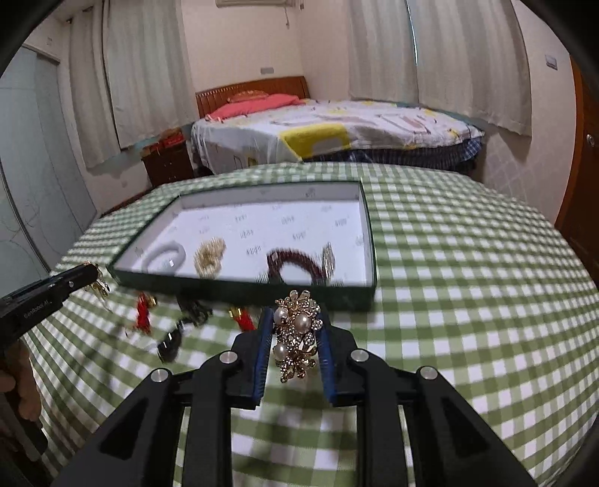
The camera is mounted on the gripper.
For point column 234, row 312 and point column 361, row 332, whose distance to the camera is larger?
Point column 234, row 312.
For point column 142, row 377 and point column 376, row 121, whose distance to the camera is larger?
Point column 376, row 121.
For point column 94, row 251 and point column 463, row 250, whose distance to the camera is larger?
Point column 94, row 251.
How far into the scene is point column 161, row 107, counting from the camera?
169.9 centimeters.
